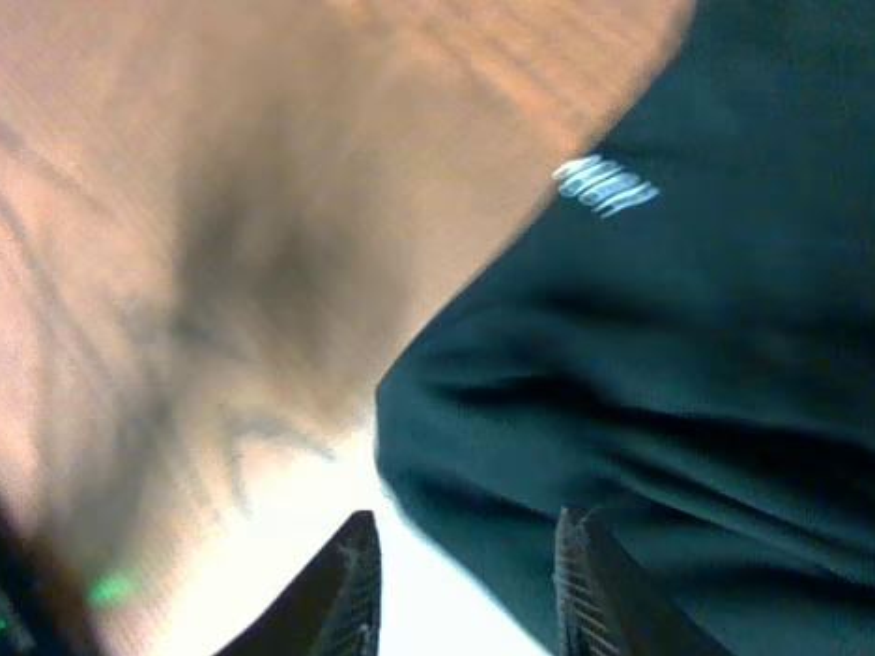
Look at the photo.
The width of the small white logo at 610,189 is 2.2 cm.
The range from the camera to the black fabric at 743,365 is 21.7 cm.
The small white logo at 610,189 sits 25.2 cm from the camera.
